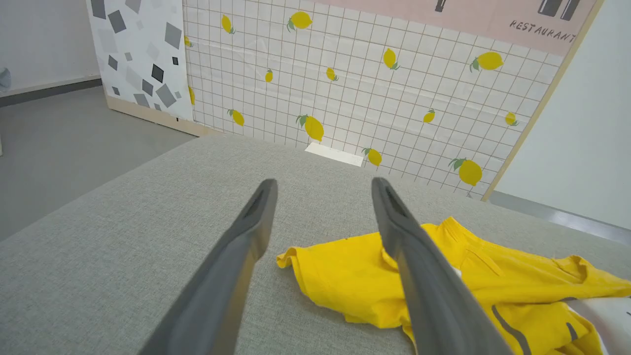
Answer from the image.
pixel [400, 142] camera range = 86 cm
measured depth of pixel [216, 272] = 6 cm
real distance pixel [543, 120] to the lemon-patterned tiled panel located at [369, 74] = 67 cm
